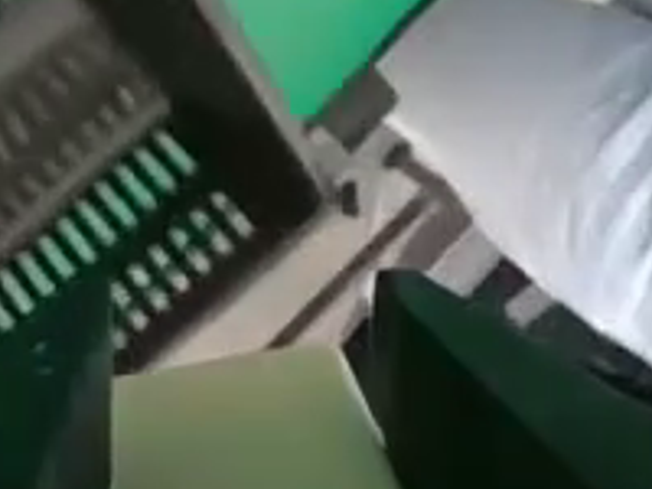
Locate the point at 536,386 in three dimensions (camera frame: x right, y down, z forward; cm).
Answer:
(1.5, 1.0, 8.1)

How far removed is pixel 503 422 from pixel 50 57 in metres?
0.192

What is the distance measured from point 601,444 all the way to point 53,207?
21.8cm

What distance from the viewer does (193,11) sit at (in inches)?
7.68

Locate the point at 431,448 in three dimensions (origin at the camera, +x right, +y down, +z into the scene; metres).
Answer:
(0.008, 0.016, 0.090)

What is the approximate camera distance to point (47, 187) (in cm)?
26.7

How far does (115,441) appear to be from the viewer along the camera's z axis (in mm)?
93

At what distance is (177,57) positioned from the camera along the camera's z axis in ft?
0.743

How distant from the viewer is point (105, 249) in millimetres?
266

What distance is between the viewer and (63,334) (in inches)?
3.37

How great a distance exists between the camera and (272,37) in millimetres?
293

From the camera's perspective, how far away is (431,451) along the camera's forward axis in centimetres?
9.0

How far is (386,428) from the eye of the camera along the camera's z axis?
100mm

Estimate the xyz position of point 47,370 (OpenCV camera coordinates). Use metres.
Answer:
(-0.021, 0.009, 0.078)

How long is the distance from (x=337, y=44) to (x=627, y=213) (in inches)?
13.15
